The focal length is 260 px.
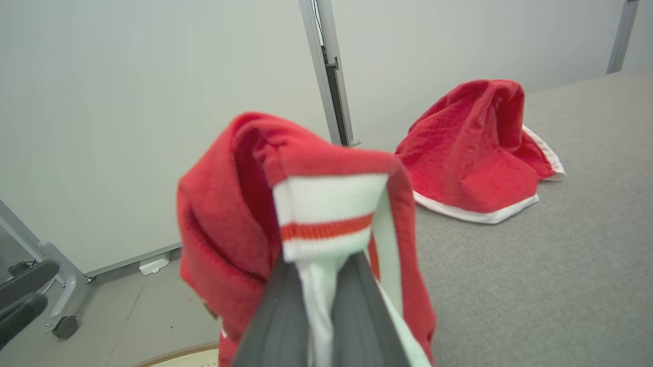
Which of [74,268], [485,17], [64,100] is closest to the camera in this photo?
[64,100]

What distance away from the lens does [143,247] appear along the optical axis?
85.3cm

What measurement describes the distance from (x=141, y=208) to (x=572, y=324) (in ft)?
3.206

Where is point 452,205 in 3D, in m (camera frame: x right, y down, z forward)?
(0.147, 0.026, 0.299)

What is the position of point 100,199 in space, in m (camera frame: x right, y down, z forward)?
(-0.678, 0.047, 0.739)

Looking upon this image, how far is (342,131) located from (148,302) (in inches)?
32.27

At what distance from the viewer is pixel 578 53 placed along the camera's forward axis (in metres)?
0.884

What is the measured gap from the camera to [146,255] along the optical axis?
87.2cm

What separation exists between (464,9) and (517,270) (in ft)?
2.596

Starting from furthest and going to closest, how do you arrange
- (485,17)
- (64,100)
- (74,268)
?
1. (74,268)
2. (485,17)
3. (64,100)

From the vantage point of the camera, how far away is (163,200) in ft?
2.601

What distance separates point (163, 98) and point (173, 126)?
0.076 metres

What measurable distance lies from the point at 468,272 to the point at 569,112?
0.408m

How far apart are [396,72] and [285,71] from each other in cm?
33.3

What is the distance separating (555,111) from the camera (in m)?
0.452

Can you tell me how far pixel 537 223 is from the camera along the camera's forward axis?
0.872 feet

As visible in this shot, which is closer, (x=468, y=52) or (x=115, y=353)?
(x=115, y=353)

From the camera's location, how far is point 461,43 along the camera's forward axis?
2.529ft

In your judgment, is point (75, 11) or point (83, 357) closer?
point (75, 11)

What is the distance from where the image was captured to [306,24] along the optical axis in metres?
0.661

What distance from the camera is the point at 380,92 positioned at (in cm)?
79.3

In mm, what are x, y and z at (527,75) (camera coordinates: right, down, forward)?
(706, -381, 881)

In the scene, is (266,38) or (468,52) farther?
(468,52)
